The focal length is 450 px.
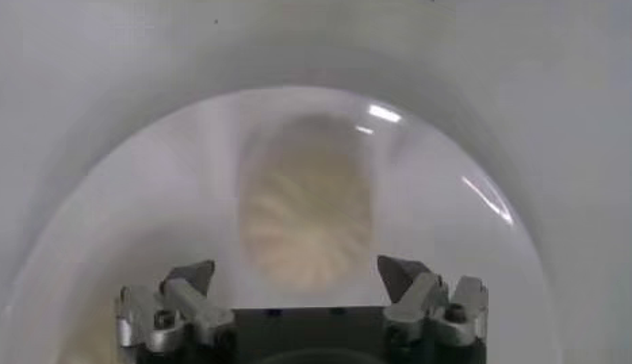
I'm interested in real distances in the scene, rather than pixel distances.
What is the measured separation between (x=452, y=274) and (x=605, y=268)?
123mm

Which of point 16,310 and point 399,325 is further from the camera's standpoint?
point 16,310

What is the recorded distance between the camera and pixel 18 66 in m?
0.252

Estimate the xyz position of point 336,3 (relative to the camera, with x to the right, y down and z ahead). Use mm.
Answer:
(14, -122, 303)

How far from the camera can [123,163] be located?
0.240 metres

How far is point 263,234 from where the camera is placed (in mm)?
260

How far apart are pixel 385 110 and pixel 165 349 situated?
0.623ft

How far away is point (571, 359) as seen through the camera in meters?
0.318

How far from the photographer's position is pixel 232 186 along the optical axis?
0.869 feet

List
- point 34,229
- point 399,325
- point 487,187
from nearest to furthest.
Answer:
point 399,325 < point 34,229 < point 487,187

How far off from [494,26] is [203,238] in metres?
0.254

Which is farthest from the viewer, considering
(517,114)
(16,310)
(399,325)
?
(517,114)

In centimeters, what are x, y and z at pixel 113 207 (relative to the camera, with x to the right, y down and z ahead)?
(-11.3, 1.4, 24.1)

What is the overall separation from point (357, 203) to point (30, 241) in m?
0.192

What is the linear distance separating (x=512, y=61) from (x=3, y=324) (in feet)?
1.210

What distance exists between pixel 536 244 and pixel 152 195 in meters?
0.258

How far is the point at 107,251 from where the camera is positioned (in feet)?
0.794

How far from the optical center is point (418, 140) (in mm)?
281

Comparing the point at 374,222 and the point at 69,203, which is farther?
the point at 374,222

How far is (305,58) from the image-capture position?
29.4 centimetres

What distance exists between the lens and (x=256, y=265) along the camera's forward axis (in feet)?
0.876

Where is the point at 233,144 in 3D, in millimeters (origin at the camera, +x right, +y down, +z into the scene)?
(-49, -22, 260)

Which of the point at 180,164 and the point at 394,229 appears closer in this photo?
the point at 180,164
